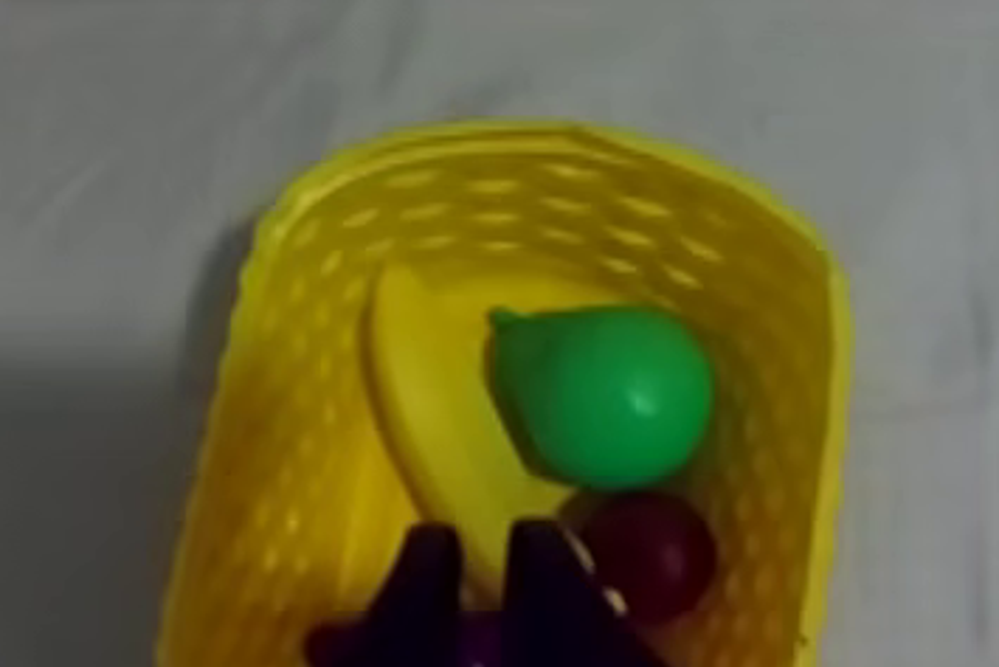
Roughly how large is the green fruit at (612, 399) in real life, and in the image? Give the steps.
True span ~ 7.7 cm
Opposite edges: (499, 399), (710, 399)
Span in the image = 710 - 499 = 211 px
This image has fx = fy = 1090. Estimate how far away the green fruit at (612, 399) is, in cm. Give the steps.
Depth = focal length * true span / span in the image = 1090 * 7.7 / 211 = 39.8 cm
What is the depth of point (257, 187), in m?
0.469
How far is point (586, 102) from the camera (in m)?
0.477
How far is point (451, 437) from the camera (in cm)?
40.0
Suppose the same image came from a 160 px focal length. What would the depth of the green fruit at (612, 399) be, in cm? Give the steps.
Depth = focal length * true span / span in the image = 160 * 7.7 / 211 = 5.8 cm
